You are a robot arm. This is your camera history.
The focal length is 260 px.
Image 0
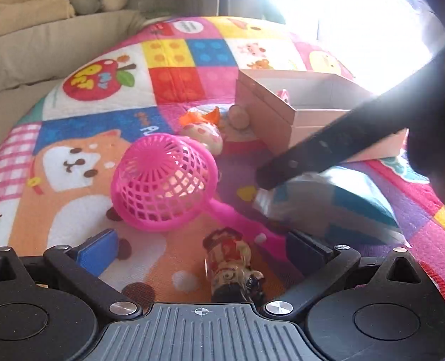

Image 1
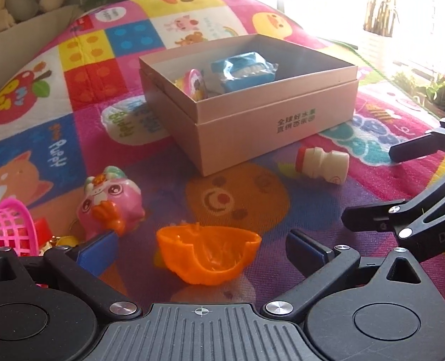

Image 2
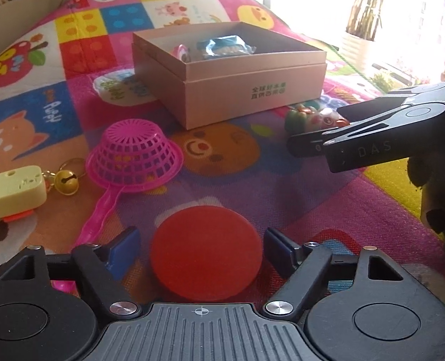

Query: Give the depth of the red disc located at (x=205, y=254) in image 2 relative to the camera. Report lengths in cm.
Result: 13.2
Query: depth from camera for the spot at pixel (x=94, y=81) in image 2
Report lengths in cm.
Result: 35.2
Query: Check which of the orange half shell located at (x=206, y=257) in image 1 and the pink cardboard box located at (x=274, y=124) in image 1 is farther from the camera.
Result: pink cardboard box
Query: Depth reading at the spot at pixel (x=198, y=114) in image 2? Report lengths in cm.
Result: 24.8
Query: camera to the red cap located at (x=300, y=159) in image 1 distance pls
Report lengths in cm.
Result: 20.9
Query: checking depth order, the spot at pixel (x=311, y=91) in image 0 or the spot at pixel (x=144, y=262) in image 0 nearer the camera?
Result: spot at pixel (x=144, y=262) in image 0
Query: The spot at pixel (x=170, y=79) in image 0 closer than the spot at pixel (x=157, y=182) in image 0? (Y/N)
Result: N
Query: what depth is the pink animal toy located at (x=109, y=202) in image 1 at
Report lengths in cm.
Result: 15.8
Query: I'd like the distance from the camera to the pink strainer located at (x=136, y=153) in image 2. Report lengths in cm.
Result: 18.6
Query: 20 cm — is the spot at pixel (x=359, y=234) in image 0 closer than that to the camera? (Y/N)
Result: Y
